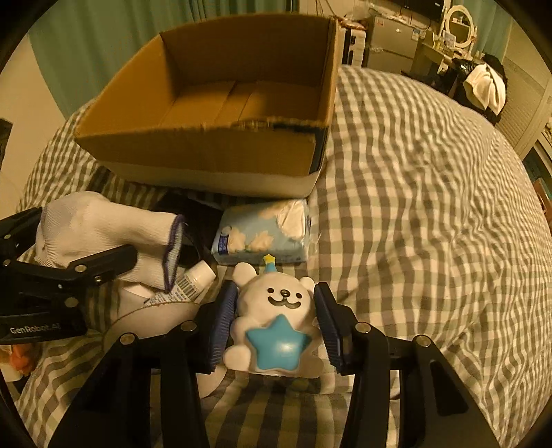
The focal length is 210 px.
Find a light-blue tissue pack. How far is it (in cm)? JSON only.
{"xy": [266, 234], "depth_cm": 15.3}
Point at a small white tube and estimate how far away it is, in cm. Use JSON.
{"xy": [193, 279], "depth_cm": 16.1}
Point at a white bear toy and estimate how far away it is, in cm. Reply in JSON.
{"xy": [276, 310], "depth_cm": 9.6}
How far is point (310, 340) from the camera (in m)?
0.090
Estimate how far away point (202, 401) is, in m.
0.082
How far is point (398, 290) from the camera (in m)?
0.130
